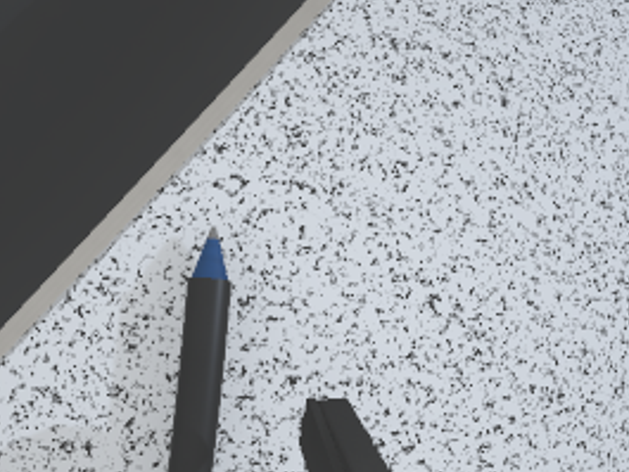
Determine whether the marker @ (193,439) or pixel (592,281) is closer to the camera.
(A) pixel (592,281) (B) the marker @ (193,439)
(B)
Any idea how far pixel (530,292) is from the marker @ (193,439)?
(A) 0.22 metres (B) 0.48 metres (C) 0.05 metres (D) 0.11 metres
(D)
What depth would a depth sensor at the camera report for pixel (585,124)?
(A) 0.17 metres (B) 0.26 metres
(A)
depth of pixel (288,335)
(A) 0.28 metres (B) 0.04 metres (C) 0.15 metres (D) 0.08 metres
(C)
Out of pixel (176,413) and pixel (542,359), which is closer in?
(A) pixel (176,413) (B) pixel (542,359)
(A)
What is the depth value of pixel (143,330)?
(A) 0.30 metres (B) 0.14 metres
(B)
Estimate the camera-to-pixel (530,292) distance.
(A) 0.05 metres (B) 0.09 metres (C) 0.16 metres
(C)
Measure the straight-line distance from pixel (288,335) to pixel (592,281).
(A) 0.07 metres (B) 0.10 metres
(B)
